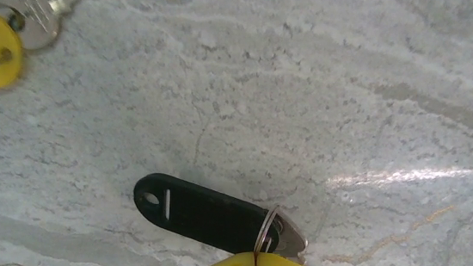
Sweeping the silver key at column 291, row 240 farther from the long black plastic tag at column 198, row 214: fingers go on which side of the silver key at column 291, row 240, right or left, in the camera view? Left
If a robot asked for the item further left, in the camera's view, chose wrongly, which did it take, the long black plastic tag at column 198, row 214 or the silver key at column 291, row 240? The silver key
